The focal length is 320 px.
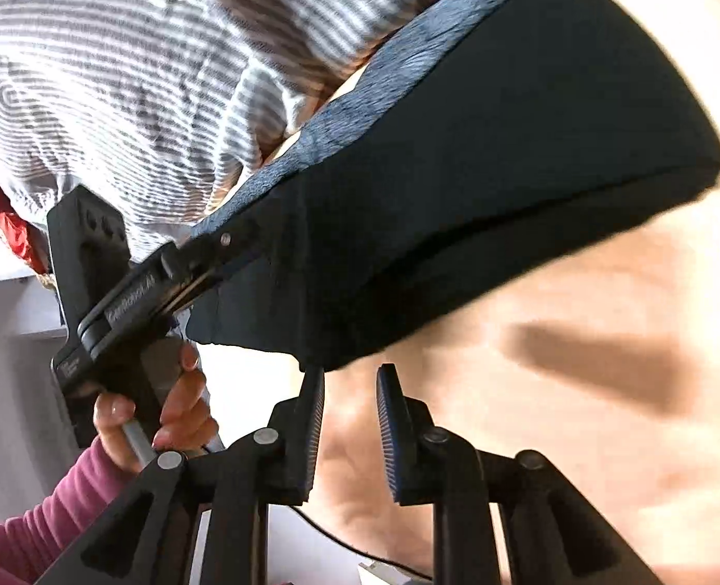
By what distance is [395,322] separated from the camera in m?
0.21

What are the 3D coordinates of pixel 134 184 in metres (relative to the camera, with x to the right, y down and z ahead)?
(-0.302, -0.146, 0.334)

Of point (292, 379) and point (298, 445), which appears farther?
point (292, 379)

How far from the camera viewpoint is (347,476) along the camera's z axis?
0.881 feet

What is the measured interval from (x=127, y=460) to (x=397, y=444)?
0.659ft

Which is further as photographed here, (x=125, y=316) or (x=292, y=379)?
(x=292, y=379)

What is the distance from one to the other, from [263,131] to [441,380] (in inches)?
10.84

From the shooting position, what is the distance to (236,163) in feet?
1.05

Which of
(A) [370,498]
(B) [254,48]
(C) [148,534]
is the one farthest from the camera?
(A) [370,498]

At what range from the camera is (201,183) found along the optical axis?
0.36 metres

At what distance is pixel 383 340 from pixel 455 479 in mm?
162

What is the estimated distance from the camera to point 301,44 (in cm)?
18.8

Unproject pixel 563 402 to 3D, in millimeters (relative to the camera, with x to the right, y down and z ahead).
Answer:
(105, 56, 134)

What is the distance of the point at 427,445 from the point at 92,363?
6.93 inches

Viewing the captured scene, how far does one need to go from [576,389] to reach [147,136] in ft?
1.39

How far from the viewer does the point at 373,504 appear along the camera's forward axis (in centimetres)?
24.8

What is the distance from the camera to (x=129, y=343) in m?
0.15

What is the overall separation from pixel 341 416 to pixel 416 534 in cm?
12.9

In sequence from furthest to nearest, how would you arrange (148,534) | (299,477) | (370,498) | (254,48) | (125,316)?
(370,498), (254,48), (125,316), (299,477), (148,534)

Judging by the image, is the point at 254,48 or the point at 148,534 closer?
the point at 148,534

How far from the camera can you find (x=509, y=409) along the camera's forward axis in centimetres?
15.7

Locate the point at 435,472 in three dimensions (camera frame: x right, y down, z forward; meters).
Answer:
(0.019, 0.045, 0.069)

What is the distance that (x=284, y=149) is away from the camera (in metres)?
0.30
